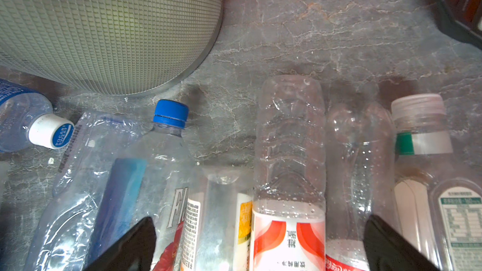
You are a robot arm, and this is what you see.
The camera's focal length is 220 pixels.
> Along the approach axis only, how far from the fingertips to the white-capped plastic bottle at [287, 251]? (in inches) Reply in plain English.
Ignoring sideways offset, the white-capped plastic bottle at [287, 251] is ahead of the fingertips along the approach axis by 1.3 in.
> Check whether the end effector's approach axis comes within 1.8 in of the white-capped plastic bottle at [287, 251].
Nope.
